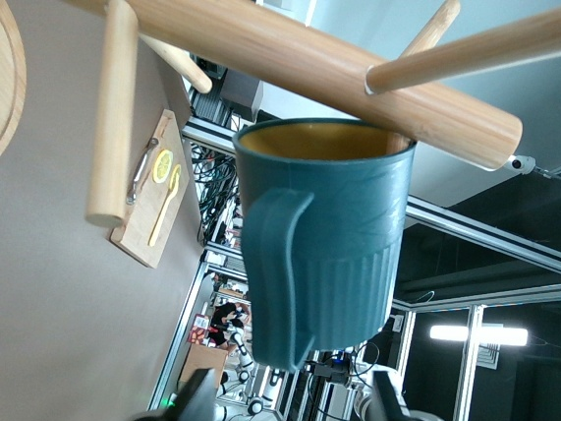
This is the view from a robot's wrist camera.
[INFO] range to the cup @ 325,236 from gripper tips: 6.7 cm.
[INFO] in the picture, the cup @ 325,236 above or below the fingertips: Above.
